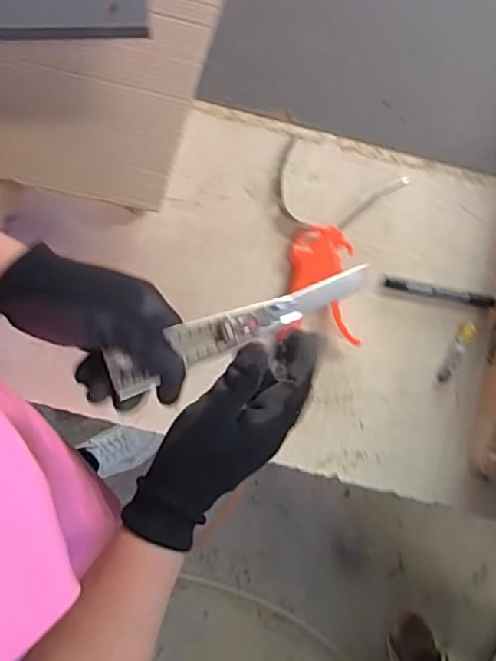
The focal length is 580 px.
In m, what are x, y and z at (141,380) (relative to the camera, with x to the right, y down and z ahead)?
(-0.070, 0.031, 0.388)

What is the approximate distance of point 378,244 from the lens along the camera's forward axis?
662 mm

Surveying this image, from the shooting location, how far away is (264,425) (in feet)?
1.28

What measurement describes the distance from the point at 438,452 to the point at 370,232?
25.6 centimetres

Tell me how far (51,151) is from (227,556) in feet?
3.18

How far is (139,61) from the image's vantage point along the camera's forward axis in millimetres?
551

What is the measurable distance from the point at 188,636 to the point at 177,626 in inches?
1.19

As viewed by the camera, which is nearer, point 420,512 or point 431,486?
point 431,486

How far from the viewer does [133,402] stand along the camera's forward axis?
38.9cm

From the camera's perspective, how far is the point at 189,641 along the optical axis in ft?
4.00

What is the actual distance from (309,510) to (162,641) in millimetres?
380

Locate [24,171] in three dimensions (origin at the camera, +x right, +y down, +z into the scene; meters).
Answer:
(-0.207, -0.149, 0.529)

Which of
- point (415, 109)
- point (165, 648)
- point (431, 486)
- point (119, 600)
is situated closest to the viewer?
point (119, 600)

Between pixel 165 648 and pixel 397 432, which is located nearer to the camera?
pixel 397 432

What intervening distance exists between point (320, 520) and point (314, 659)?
260 mm

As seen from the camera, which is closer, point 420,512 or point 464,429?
point 464,429

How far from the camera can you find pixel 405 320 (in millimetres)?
654

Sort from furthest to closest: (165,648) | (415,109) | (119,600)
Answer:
(165,648) > (415,109) > (119,600)

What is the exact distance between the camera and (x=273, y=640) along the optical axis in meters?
1.24

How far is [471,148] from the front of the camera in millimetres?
689

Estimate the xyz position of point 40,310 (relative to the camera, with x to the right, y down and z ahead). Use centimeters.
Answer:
(-12.9, -1.4, 36.4)

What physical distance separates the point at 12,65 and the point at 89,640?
0.49 m

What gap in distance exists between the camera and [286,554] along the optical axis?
1.27 metres
